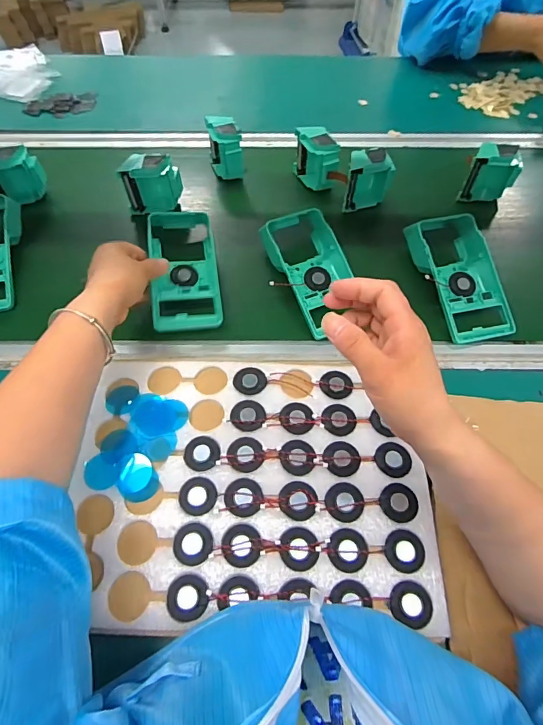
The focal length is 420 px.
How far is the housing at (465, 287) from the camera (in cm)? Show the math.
Edges: (436, 217), (482, 342)
Real size ≈ 17.0 cm
Apparent size = √((482 − 436)² + (342 − 217)²) = 133 px
Distance from the camera = focal length × real size / apparent size = 420 × 17.0 / 133 = 53.7 cm
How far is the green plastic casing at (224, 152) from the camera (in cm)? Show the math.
Edges: (221, 116), (230, 181)
Real size ≈ 10.1 cm
Apparent size = √((230 − 221)² + (181 − 116)²) = 66 px
Distance from the camera = focal length × real size / apparent size = 420 × 10.1 / 66 = 64.3 cm
